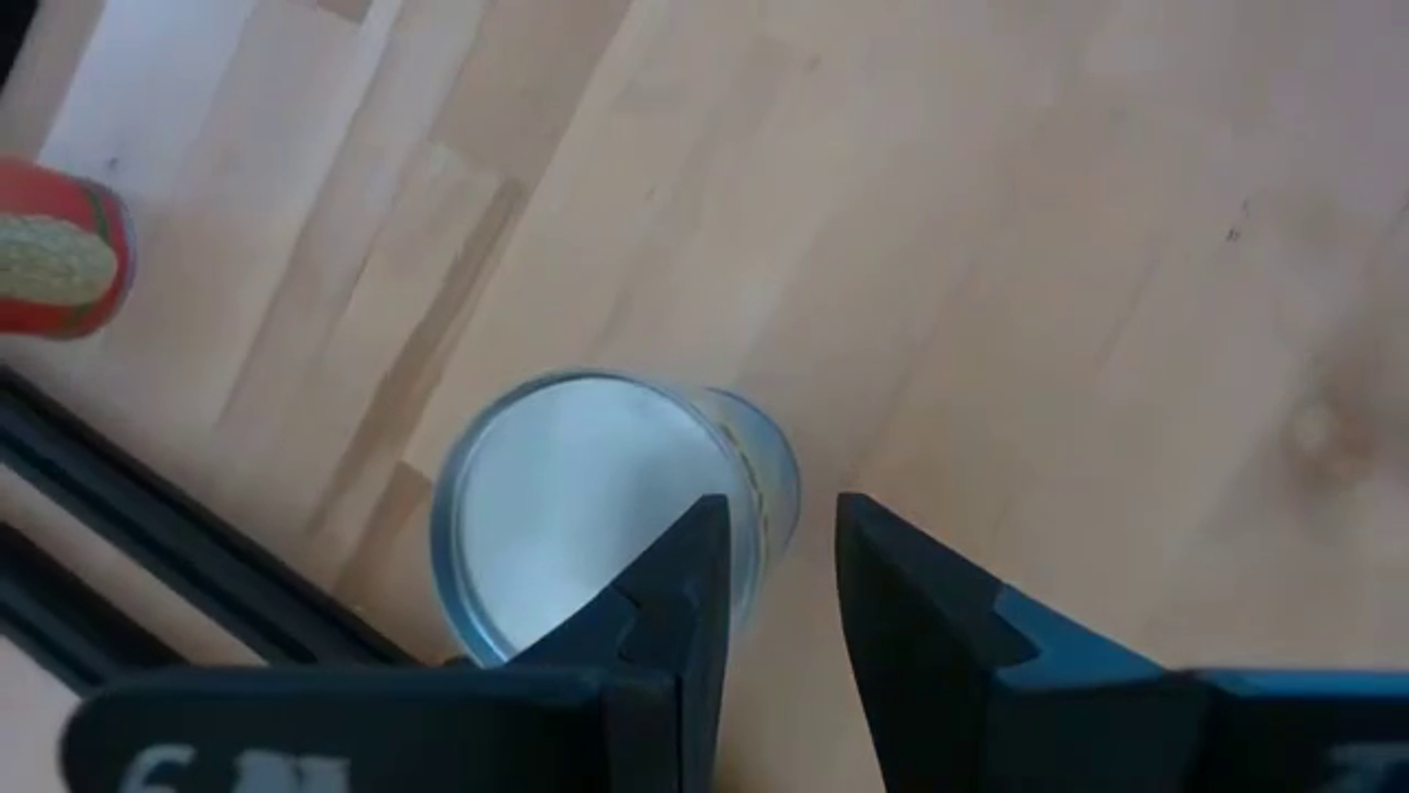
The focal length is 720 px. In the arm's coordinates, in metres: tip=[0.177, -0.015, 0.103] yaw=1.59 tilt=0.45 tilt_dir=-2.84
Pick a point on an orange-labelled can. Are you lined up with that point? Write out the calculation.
Orange-labelled can: at (67, 230)
Spot straight below the gripper: (792, 499)
Offset right in the image ≈ -0.261 m
Offset up in the image ≈ 0.096 m
Image right, in the arm's axes = (cos(yaw), sin(yaw)) = (cos(1.59), sin(1.59)) = (-0.019, 1.000)
Image up, in the arm's axes = (-sin(yaw), cos(yaw)) = (-1.000, -0.019)
Move = offset right × image right + offset up × image up = -0.261 × (-0.019, 1.000) + 0.096 × (-1.000, -0.019) = (-0.091, -0.263) m
Goal = tip + move = (0.177, -0.015) + (-0.091, -0.263) = (0.086, -0.278) m
Length of the move = √((-0.091)² + (-0.263)²) = 0.278 m
Lined up (within 0.02 m)? 0.278 ≥ 0.02, so no
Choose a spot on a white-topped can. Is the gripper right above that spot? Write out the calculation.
White-topped can: at (584, 461)
Spot straight below the gripper: (792, 499)
Offset right in the image ≈ -0.038 m
Offset up in the image ≈ 0.011 m
Image right, in the arm's axes = (cos(yaw), sin(yaw)) = (cos(1.59), sin(1.59)) = (-0.019, 1.000)
Image up, in the arm's axes = (-sin(yaw), cos(yaw)) = (-1.000, -0.019)
Move = offset right × image right + offset up × image up = -0.038 × (-0.019, 1.000) + 0.011 × (-1.000, -0.019) = (-0.010, -0.038) m
Goal = tip + move = (0.177, -0.015) + (-0.010, -0.038) = (0.167, -0.053) m
Length of the move = √((-0.010)² + (-0.038)²) = 0.039 m
Lined up (within 0.02 m)? 0.039 ≥ 0.02, so no
